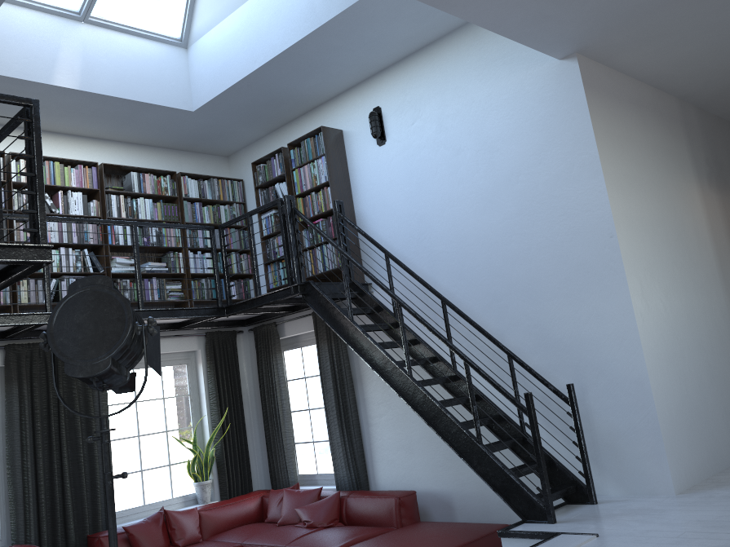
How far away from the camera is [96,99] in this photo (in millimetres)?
6672

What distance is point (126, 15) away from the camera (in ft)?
22.3

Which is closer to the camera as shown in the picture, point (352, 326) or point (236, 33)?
point (352, 326)

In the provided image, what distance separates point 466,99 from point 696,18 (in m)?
1.90

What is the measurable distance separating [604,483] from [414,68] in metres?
3.91

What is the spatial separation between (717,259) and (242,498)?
17.1 ft

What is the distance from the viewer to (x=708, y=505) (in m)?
4.61

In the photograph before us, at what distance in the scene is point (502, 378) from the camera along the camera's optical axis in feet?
19.8

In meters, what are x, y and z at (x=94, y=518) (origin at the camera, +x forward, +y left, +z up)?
(6.71, 2.48, -2.23)

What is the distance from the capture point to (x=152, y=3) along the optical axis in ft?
22.4

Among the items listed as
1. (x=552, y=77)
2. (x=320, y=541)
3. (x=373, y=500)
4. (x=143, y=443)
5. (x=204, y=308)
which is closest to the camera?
(x=552, y=77)

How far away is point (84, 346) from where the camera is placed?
255cm

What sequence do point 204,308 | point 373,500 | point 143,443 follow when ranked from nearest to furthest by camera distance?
point 373,500 → point 204,308 → point 143,443

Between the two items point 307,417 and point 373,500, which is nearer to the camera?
point 373,500

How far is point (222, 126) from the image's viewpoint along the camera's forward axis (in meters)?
7.81

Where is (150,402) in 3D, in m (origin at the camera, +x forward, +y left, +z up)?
(7.61, 2.24, -1.34)

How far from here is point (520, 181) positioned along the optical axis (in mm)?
5903

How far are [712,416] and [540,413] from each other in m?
1.48

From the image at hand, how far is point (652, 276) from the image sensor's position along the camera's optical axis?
5.61 m

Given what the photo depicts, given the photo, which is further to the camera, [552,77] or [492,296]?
[492,296]

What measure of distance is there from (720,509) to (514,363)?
1884 millimetres

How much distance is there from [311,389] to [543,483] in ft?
11.7

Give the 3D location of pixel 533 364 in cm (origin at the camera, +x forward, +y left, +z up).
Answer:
(583, -134, -73)
